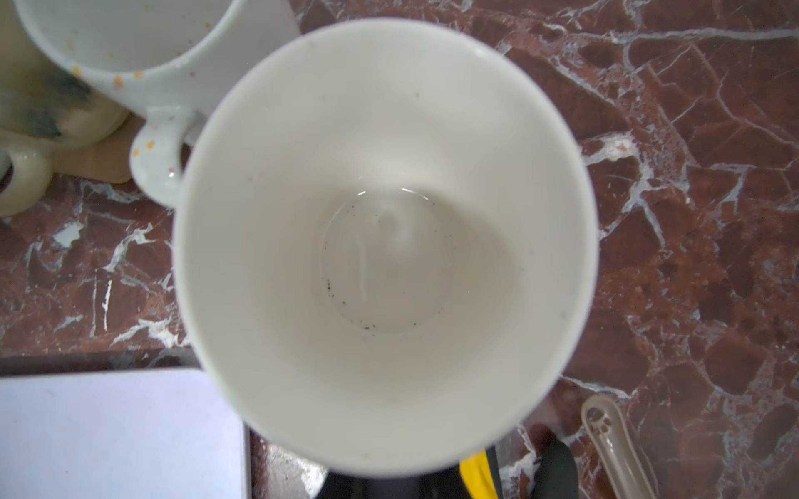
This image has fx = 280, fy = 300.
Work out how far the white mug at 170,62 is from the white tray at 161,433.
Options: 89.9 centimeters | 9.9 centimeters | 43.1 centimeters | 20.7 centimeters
20.7 centimeters

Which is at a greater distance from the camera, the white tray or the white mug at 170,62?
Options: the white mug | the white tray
the white tray

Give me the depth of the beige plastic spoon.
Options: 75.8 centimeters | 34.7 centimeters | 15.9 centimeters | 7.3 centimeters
15.9 centimeters

